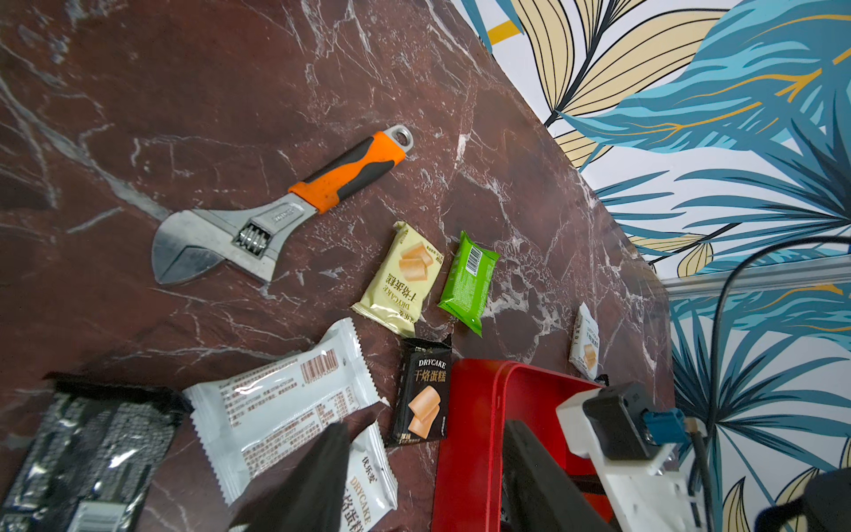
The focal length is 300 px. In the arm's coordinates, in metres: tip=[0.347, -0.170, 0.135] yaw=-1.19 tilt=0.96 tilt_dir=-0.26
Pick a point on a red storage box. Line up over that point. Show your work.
Red storage box: pixel (501, 390)
Going straight down, the gripper lands at: (308, 394)
Error right in the image ≈ 0.121 m
Error up in the image ≈ -0.004 m
Image right, in the arm's axes = (cos(yaw), sin(yaw)) = (cos(-1.19), sin(-1.19)) = (0.372, -0.928)
Image up, in the arm's axes = (-sin(yaw), cos(yaw)) = (0.928, 0.372)
Move = error right × image right + error up × image up = 0.121 × (0.372, -0.928) + (-0.004) × (0.928, 0.372) = (0.041, -0.114) m
Target = tip + move = (0.347, -0.170) + (0.041, -0.114) = (0.388, -0.284) m
Length of the move = √(0.041² + (-0.114)²) = 0.121 m
Lined up before moving (within 0.02 m)? 0.121 ≥ 0.02, so no
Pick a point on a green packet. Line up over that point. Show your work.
Green packet: pixel (465, 291)
Going straight down, the gripper lands at: (308, 394)
Error right in the image ≈ 0.131 m
Error up in the image ≈ 0.069 m
Image right, in the arm's axes = (cos(yaw), sin(yaw)) = (cos(-1.19), sin(-1.19)) = (0.372, -0.928)
Image up, in the arm's axes = (-sin(yaw), cos(yaw)) = (0.928, 0.372)
Move = error right × image right + error up × image up = 0.131 × (0.372, -0.928) + 0.069 × (0.928, 0.372) = (0.113, -0.096) m
Target = tip + move = (0.347, -0.170) + (0.113, -0.096) = (0.460, -0.266) m
Length of the move = √(0.113² + (-0.096)²) = 0.148 m
Lined up before moving (within 0.02 m)? 0.148 ≥ 0.02, so no
